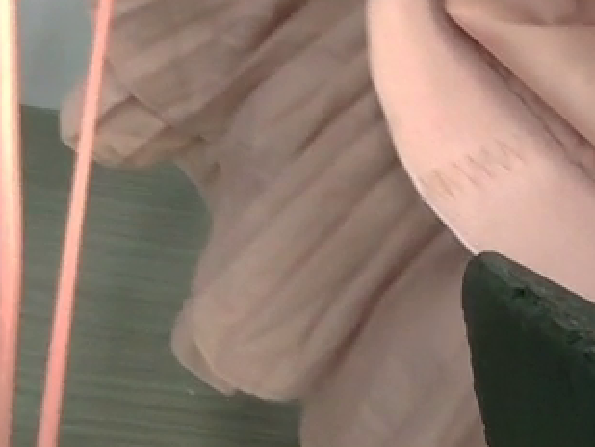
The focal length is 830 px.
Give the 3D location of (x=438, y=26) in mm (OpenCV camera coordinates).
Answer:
(38, -55, 230)

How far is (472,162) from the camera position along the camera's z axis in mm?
222

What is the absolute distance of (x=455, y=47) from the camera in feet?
0.756

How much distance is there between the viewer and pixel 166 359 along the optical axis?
0.584 m

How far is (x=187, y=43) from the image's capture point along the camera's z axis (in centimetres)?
35.7

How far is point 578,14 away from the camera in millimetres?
228

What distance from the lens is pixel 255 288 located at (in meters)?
0.344

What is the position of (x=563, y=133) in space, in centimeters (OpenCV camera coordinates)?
(7.0, -2.4, 22.6)

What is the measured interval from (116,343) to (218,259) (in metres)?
0.250

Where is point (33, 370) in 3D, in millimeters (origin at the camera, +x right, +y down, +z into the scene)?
(-178, 99, 553)

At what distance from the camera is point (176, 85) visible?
37.4 cm

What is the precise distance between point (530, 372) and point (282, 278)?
23.0 cm

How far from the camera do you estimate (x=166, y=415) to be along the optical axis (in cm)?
56.1

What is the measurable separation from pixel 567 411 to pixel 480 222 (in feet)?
0.396

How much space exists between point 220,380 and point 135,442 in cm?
19.1

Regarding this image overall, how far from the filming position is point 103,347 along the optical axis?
0.576 meters

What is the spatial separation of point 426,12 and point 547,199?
60mm
